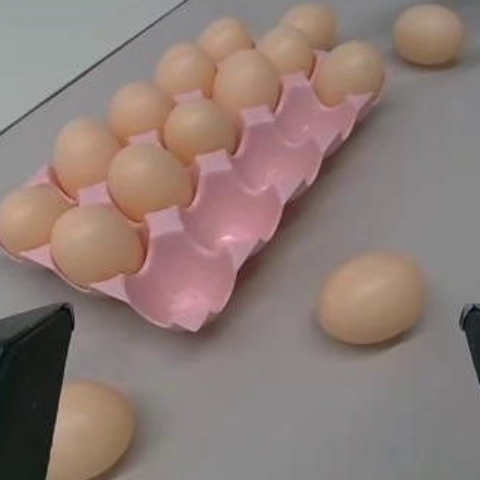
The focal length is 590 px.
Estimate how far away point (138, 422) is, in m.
0.243
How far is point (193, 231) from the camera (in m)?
0.283
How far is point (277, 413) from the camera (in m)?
0.237
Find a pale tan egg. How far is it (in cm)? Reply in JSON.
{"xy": [94, 242], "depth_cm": 26.2}
